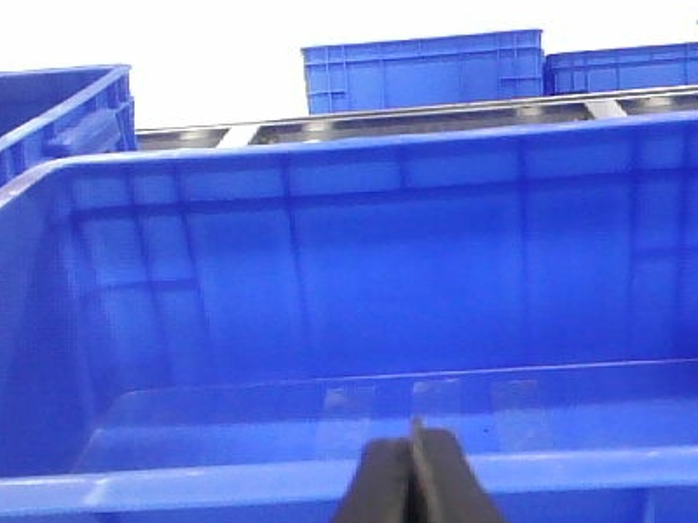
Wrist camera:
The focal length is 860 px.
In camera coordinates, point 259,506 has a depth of 22.4cm.
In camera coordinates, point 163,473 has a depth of 23.2cm.
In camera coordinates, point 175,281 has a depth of 54.3cm.
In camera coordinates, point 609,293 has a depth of 52.2cm.
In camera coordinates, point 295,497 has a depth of 22.0cm.
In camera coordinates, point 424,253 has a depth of 52.0cm.
